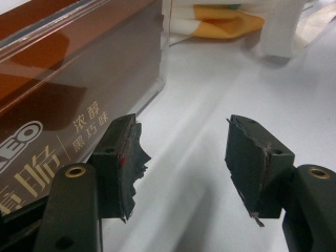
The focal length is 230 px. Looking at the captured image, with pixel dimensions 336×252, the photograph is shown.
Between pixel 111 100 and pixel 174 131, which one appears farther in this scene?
pixel 174 131

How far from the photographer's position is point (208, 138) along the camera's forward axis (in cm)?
13.9

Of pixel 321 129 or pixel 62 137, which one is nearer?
pixel 62 137

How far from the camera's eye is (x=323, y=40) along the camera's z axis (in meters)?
0.210

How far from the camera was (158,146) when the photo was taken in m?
0.133

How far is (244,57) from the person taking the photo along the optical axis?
7.44 inches

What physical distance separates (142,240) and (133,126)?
2.16 inches

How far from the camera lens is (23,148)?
0.254 ft

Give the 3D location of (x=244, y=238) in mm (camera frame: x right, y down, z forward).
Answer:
(35, 53, 107)

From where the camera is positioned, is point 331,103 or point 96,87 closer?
point 96,87

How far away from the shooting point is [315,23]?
0.215 metres

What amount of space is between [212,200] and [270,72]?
0.117 metres

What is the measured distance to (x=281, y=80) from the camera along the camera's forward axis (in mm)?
175

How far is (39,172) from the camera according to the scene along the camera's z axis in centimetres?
8.9

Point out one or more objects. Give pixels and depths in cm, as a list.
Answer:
- long brown Oreo box (18, 105): 6.9 cm
- white tote bag (279, 32): 15.2 cm

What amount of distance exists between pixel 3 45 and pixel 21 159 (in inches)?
1.63

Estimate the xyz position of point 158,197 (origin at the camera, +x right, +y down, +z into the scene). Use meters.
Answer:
(-0.005, 0.036, 0.115)

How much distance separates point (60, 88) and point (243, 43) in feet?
0.553
